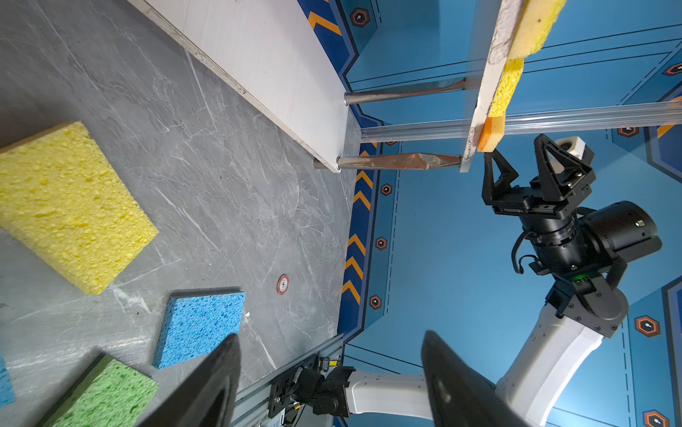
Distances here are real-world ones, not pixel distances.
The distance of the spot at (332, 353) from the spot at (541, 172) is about 72.0 centimetres.
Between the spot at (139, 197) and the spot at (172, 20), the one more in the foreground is the spot at (172, 20).
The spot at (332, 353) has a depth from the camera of 77.3 centimetres.
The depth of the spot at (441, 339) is 8.6 centimetres.
